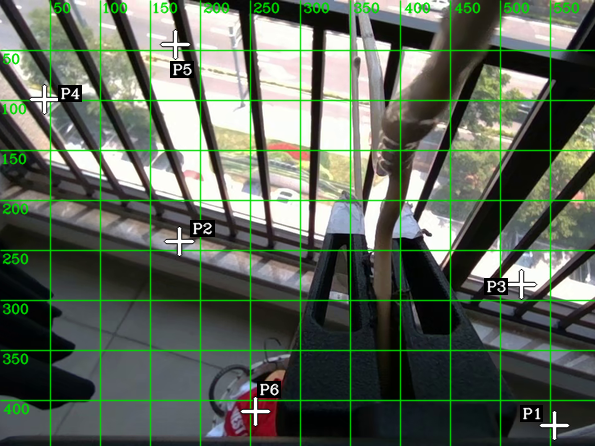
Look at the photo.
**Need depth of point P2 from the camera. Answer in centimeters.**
Approximately 131.7 cm.

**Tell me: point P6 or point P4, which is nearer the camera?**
Point P6.

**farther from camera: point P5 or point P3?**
Point P3.

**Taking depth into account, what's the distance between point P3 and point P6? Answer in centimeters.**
Approximately 76.8 cm.

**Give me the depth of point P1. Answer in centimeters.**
Approximately 118.8 cm.

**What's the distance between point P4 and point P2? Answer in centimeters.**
Approximately 51.7 cm.

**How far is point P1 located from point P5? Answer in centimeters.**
Approximately 148.0 cm.

